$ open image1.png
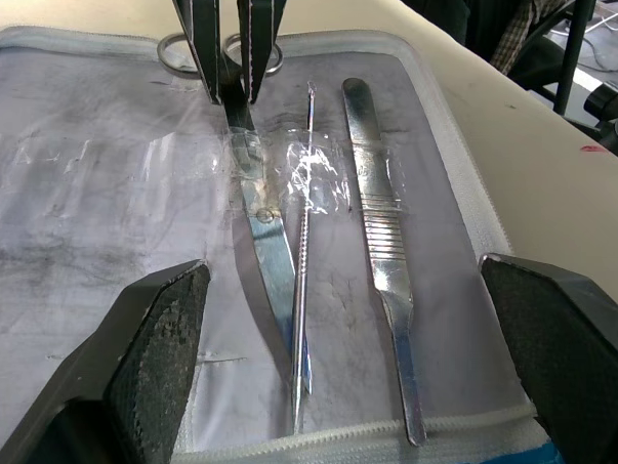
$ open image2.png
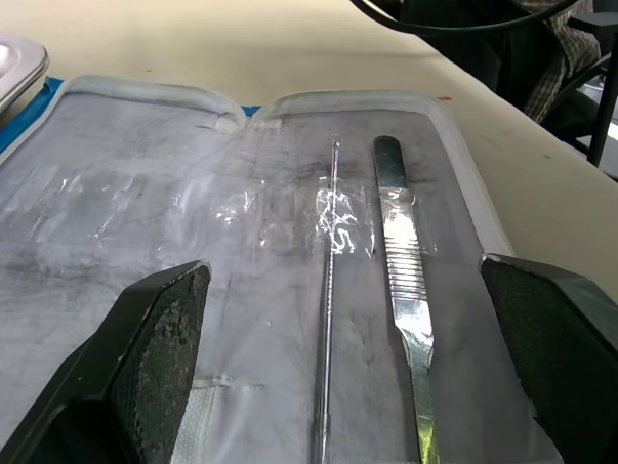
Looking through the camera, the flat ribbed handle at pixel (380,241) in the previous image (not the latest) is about 10.7 centimetres away.
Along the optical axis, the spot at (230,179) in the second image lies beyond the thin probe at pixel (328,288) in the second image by 3.2 centimetres.
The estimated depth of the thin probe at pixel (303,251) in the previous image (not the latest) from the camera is 10.4 centimetres.
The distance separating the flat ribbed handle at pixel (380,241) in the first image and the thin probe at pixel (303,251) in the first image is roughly 2.0 centimetres.
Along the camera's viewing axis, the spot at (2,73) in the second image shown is 20.9 centimetres out.
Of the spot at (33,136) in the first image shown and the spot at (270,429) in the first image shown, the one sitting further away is the spot at (33,136) in the first image shown.
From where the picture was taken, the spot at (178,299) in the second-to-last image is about 8.0 centimetres away.
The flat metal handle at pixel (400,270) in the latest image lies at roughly 10.6 centimetres from the camera.
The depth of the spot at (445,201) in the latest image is 12.7 centimetres.
